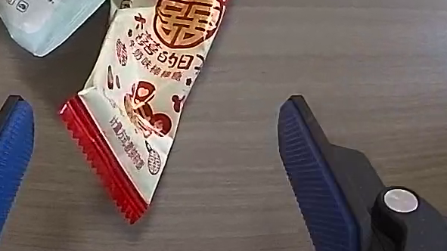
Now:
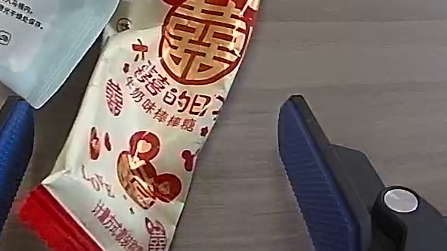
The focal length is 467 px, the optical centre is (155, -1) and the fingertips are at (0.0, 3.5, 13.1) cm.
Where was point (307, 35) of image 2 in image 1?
[271, 16]
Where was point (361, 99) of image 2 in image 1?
[316, 67]
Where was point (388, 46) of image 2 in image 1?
[336, 26]
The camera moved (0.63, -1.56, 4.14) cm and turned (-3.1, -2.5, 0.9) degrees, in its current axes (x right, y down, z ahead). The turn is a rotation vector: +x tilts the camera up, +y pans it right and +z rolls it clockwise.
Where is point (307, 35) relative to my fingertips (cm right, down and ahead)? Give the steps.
Same point in image 1: (271, 16)
Lens distortion: small
Without the rotation = (271, 16) rotated by (3.1, 2.5, -0.9) degrees = (293, -11)
Parallax in y = -11 − 35 = -46 px
Pixels from centre = -11 − (-1) = -10 px
Depth = (focal length × move down − pixels from centre × move ahead) / parallax = (467 × (-1.56) − (-10) × 4.14) / (-46) = (-728.52 − (-41.4)) / (-46) = -687.12 / (-46) = 14.9 cm
Right of the camera ≈ 5.1 cm
Down from the camera ≈ 1.2 cm
Offset = (right, down, depth) − fingertips = (5.1, 1.2, 14.9) − (0.0, 3.5, 13.1) = (5.1, -2.3, 1.8) cm
Would the fingertips close on that exact spot? no
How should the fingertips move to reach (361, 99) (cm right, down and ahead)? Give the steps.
Same point in image 1: (316, 67)
Lens distortion: too large to triangulate
Depth by eye ≈ 13.3 cm
Right of the camera ≈ 6.4 cm
Down from the camera ≈ 3.1 cm
Offset = (right, down, depth) − fingertips = (6.4, 3.1, 13.3) − (0.0, 3.5, 13.1) = (6.4, -0.4, 0.2) cm
Would the fingertips close on that exact spot? no
